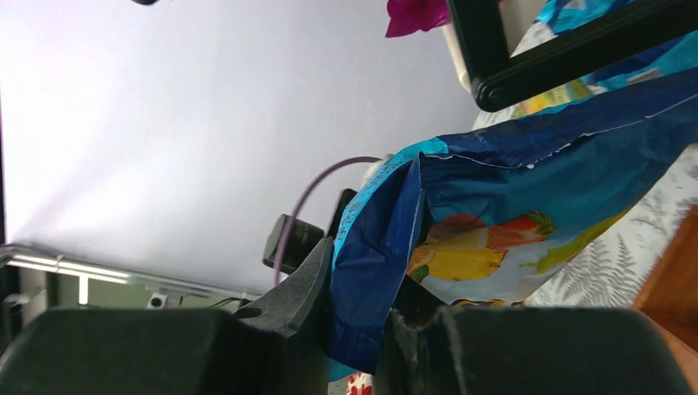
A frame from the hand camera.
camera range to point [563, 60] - 193 mm
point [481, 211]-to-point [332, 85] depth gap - 590 mm
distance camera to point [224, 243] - 844 mm
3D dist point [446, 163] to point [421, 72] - 660 mm
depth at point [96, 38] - 648 mm
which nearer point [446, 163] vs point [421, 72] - point [446, 163]
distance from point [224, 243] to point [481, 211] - 806 mm
